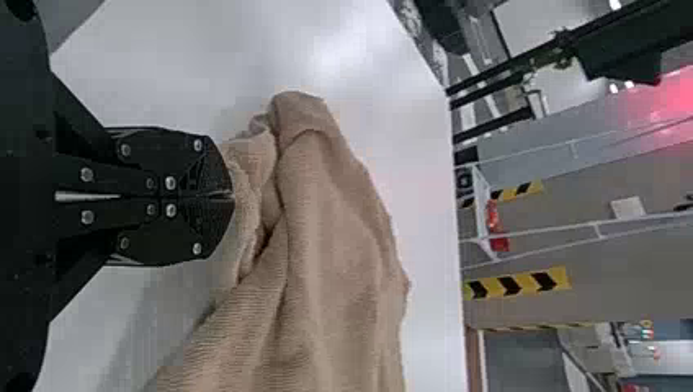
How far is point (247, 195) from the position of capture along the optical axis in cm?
25.6

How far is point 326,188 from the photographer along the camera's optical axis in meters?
0.307

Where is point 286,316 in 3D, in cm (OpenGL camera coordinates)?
(-4.7, -8.7, -25.4)

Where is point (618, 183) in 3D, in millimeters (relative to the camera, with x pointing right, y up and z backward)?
(1509, 61, -1988)

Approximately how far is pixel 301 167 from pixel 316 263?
0.258 ft

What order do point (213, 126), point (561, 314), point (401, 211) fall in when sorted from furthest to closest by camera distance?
point (561, 314), point (401, 211), point (213, 126)

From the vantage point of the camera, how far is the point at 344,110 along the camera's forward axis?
18.27 inches

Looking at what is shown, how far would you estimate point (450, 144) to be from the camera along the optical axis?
2.626ft

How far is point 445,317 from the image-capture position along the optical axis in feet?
1.763

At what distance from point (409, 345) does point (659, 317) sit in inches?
99.67

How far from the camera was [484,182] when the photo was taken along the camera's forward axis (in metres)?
2.328

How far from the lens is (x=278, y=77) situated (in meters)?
0.374

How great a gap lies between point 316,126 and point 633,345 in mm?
14747

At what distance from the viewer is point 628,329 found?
953.4 cm

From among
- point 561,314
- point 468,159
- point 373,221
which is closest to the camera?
point 373,221

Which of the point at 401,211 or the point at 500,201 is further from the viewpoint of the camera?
the point at 500,201

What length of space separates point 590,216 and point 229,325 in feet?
7.396

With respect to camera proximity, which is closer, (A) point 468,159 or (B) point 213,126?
(B) point 213,126

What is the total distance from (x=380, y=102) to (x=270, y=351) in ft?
1.380

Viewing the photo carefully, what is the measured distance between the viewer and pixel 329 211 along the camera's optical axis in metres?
0.305

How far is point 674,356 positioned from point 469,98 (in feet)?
43.649

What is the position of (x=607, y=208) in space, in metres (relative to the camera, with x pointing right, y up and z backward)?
(1.417, -0.076, -1.951)

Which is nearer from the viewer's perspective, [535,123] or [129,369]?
[129,369]
